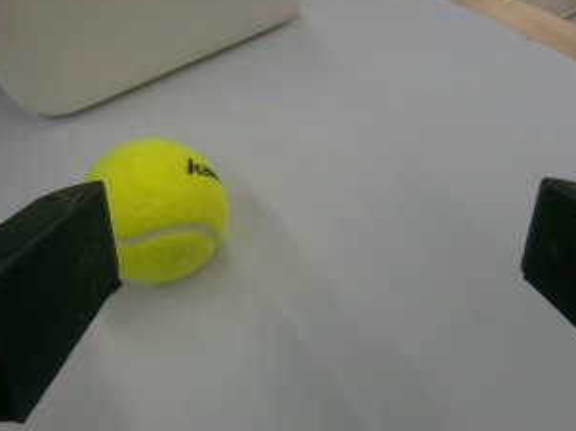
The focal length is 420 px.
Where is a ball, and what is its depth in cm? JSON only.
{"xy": [163, 206], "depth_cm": 16.5}
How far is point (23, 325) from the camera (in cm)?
6.3
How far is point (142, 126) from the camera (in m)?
0.278
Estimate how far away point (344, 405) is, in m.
0.174
